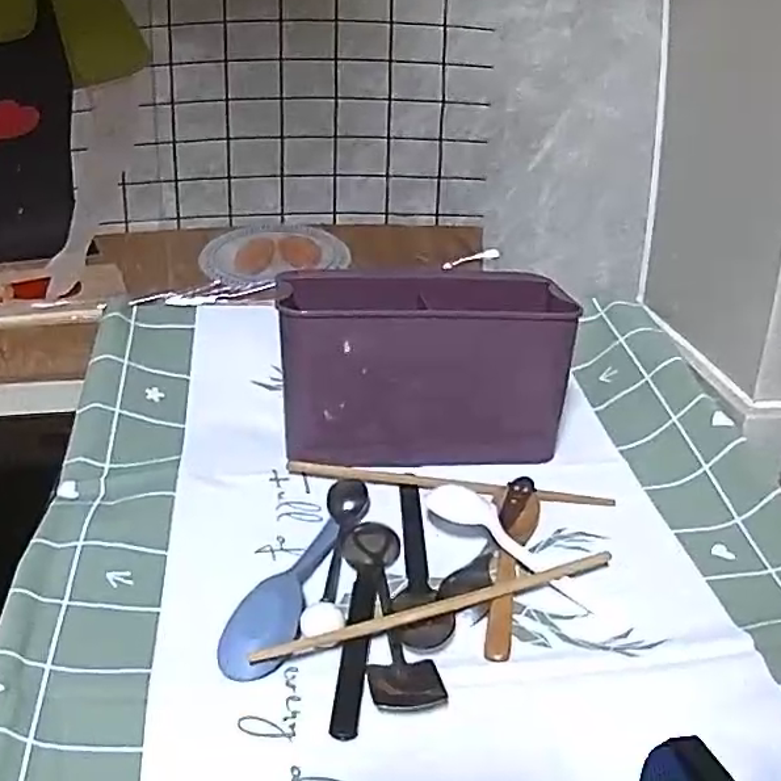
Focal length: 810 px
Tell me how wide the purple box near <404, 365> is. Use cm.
17.8 centimetres
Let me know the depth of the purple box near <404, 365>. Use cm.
47.4 centimetres
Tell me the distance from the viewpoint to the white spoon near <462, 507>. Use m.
0.473 metres
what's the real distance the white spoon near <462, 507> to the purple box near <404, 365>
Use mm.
91 millimetres
